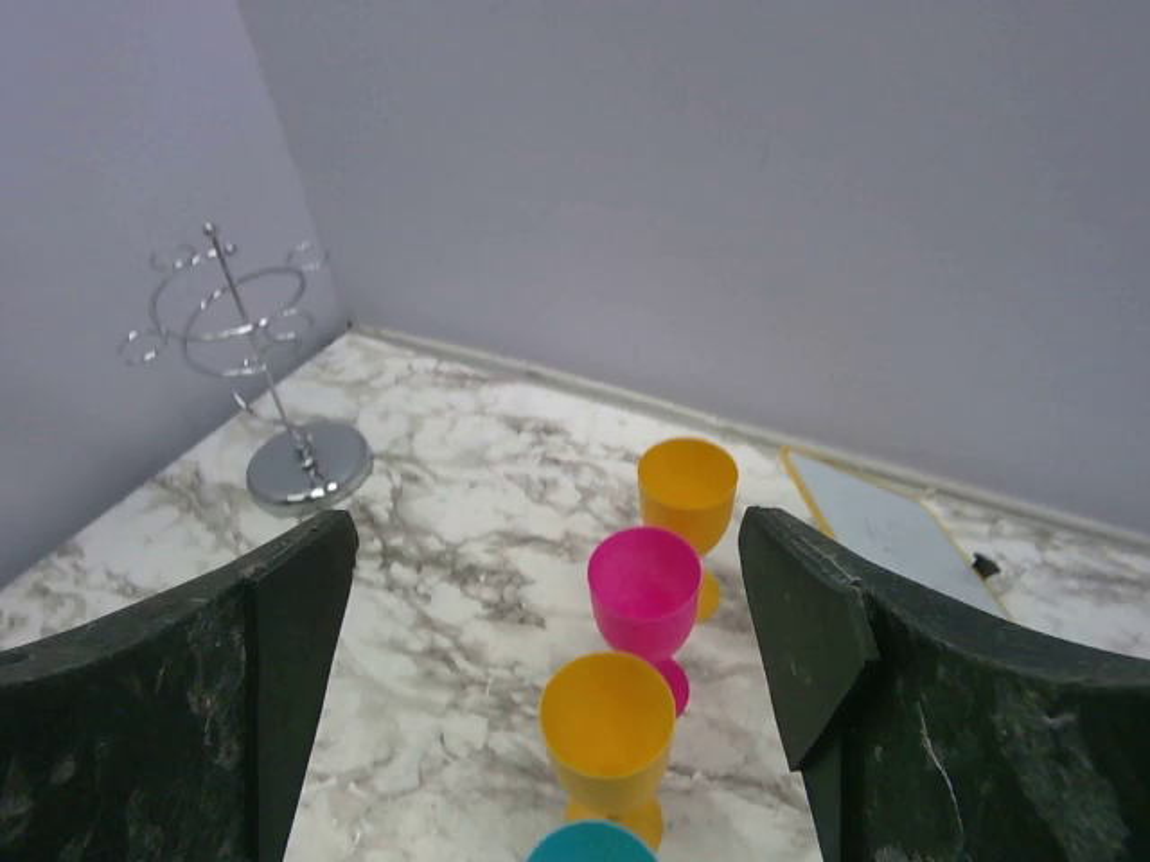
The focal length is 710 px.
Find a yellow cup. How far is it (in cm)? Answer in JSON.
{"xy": [608, 704], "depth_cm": 46.2}
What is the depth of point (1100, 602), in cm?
65.3
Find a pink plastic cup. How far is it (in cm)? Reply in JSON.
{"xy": [644, 573], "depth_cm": 55.6}
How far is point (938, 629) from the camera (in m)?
0.081
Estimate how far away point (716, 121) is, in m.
0.675
